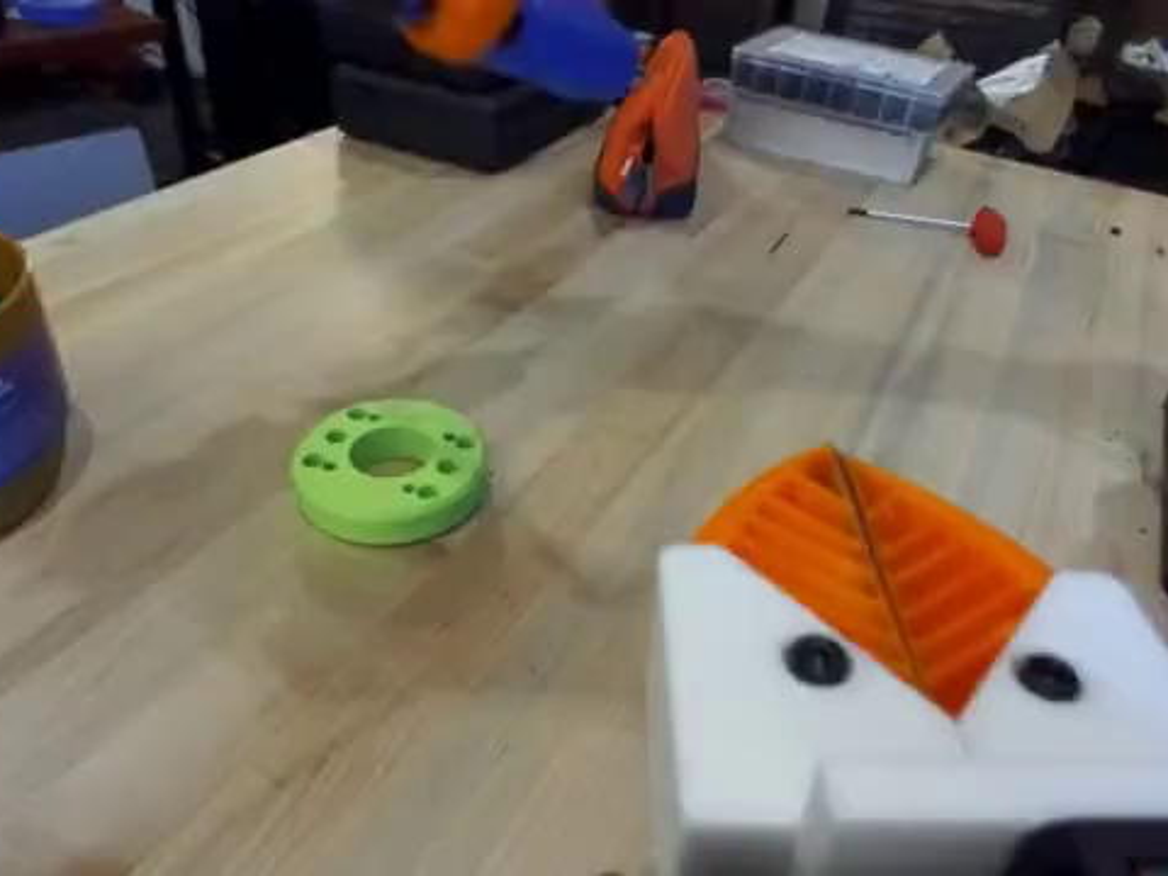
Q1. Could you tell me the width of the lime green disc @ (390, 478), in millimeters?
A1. 86 mm

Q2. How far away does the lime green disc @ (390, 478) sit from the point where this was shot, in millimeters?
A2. 398 mm

